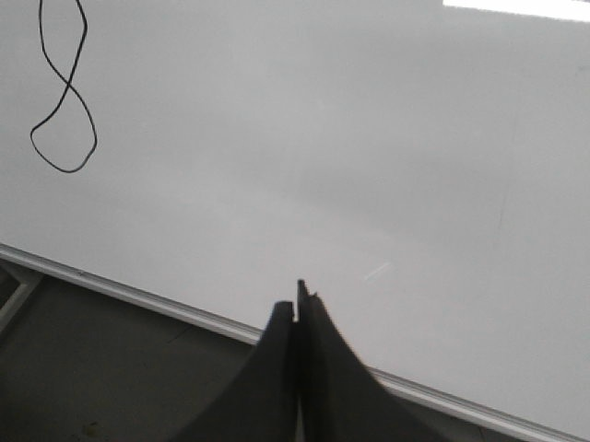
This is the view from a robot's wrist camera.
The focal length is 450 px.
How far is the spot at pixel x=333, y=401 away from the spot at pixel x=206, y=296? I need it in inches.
Around 14.1 inches, point to point.
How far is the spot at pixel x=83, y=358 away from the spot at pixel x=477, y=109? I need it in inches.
Around 44.8 inches, point to point.
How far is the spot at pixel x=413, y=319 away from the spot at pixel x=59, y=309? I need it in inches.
Around 44.0 inches, point to point.
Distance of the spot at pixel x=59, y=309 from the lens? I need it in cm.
About 120.1 centimetres.
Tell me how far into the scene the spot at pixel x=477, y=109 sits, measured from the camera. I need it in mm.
Roughly 282 millimetres from the viewpoint.
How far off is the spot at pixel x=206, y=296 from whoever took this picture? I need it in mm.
It's about 414 millimetres away.
